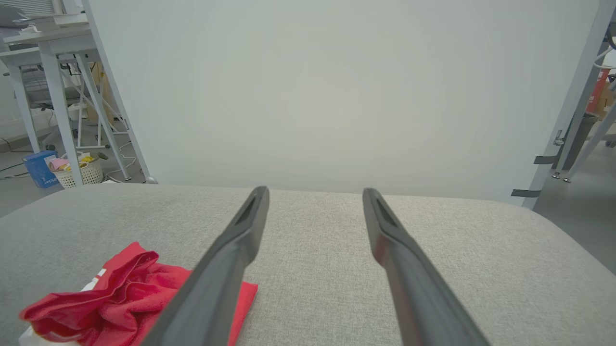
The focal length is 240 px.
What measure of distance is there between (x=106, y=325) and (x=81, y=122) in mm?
2772

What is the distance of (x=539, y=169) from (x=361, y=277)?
59.0cm

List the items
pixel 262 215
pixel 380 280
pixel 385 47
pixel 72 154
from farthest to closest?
1. pixel 72 154
2. pixel 385 47
3. pixel 380 280
4. pixel 262 215

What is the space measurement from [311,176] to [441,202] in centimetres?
35.5

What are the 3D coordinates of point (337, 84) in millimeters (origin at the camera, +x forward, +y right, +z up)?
(571, 72, 213)

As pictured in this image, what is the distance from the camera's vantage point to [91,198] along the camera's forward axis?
19.28 inches

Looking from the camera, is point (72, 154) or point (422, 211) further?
point (72, 154)

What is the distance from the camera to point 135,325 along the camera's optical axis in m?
0.193

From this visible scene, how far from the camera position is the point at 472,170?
592 millimetres

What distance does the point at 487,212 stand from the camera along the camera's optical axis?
403mm

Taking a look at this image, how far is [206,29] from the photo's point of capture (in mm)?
578

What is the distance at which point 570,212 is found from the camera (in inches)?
41.07

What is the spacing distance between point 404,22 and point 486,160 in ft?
1.248

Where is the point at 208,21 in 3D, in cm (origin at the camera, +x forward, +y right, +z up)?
(56.9, -24.2, 37.2)

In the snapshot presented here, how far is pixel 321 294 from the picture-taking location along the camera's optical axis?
26.0cm

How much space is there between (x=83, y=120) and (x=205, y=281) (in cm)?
306.2

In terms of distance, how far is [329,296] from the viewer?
0.257 m

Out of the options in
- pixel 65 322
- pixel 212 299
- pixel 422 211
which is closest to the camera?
pixel 212 299

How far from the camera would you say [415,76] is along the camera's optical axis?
0.526 m

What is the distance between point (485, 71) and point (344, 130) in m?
0.330

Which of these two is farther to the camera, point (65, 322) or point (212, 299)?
point (65, 322)

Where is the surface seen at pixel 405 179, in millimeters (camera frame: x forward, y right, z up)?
(642, 267, -20)

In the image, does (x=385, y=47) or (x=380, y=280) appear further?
(x=385, y=47)
